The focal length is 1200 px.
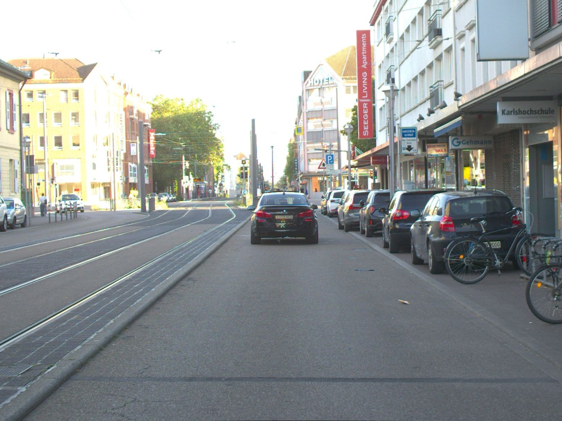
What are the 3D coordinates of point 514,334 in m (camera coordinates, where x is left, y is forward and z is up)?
(-2.47, 12.71, -1.31)

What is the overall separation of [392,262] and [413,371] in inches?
614

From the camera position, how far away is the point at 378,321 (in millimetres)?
14214

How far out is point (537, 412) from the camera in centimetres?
846

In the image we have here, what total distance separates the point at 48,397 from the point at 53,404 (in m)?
0.06

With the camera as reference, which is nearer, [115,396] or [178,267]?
[115,396]

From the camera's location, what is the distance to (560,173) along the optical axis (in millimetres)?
31279

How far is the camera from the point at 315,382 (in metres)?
9.71

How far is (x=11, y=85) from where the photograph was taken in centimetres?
7072

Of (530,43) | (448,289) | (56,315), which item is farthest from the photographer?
(530,43)

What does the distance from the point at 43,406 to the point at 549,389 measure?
387 centimetres

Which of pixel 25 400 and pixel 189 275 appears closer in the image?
pixel 25 400

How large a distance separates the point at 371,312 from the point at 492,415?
701cm

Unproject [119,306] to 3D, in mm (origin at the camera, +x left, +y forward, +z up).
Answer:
(2078, 15491, -1229)

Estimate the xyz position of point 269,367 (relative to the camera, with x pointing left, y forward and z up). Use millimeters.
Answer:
(99, 10518, -1364)

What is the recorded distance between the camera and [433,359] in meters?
11.1

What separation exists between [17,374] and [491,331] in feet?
18.3

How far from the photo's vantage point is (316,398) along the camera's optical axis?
895 cm

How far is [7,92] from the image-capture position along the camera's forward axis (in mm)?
69775

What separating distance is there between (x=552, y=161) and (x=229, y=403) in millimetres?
23881

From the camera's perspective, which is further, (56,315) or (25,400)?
(56,315)

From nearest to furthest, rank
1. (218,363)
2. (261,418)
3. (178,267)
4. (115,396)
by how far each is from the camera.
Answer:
(261,418), (115,396), (218,363), (178,267)

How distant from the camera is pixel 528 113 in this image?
27408 millimetres
